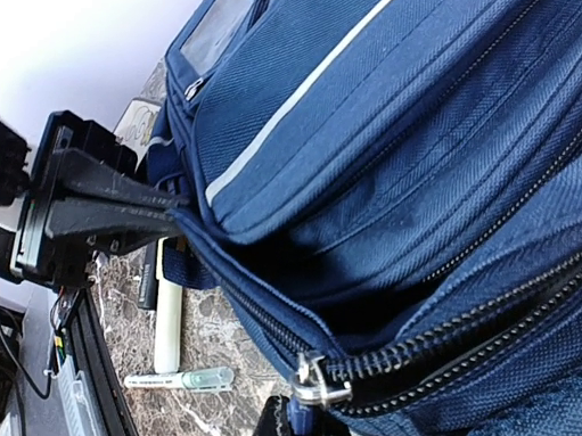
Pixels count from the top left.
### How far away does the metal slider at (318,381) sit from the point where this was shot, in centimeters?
7.6 centimeters

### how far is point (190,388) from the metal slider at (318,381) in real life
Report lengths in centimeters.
19.2 centimeters

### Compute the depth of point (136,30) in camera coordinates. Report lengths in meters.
0.629 meters

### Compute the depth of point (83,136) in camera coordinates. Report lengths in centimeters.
22.0 centimeters

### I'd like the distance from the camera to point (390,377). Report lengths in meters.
0.081 meters

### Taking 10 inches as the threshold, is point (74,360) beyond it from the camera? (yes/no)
Yes

